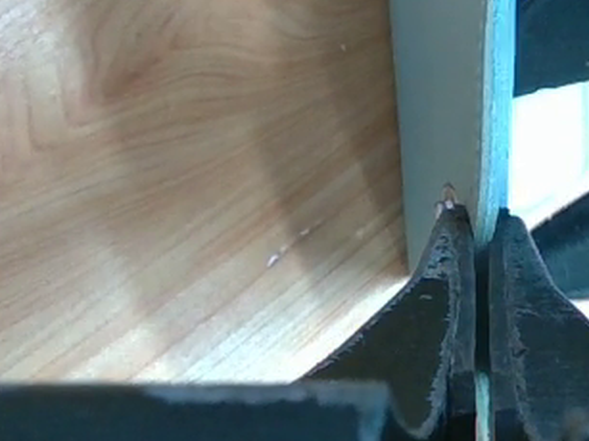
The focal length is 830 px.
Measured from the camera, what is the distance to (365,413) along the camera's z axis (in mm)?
35

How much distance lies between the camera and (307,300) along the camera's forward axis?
203mm

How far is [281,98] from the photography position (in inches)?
7.12

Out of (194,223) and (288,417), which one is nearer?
(288,417)

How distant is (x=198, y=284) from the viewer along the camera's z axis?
182 mm

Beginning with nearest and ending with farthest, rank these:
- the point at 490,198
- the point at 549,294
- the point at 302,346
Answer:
the point at 549,294, the point at 490,198, the point at 302,346

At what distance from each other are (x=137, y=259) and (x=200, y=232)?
0.046ft

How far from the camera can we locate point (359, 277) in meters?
0.212

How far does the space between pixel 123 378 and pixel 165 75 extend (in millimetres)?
60

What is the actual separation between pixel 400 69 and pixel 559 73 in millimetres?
40

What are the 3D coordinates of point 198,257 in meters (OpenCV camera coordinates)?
(-0.018, 0.007, 0.180)

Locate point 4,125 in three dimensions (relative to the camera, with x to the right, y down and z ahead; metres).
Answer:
(-0.046, -0.016, 0.149)

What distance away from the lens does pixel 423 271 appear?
11.3 centimetres

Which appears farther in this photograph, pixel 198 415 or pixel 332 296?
pixel 332 296

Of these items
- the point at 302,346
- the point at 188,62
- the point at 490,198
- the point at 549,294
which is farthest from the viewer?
the point at 302,346

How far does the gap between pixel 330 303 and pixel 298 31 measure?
0.222 ft

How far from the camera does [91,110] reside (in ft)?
0.513

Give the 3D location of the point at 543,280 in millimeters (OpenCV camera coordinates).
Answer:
(33, 8, 106)

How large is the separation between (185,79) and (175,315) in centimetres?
4.9

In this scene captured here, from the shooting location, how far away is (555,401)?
0.071 m

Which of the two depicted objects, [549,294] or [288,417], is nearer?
[288,417]

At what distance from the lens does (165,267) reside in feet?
0.578
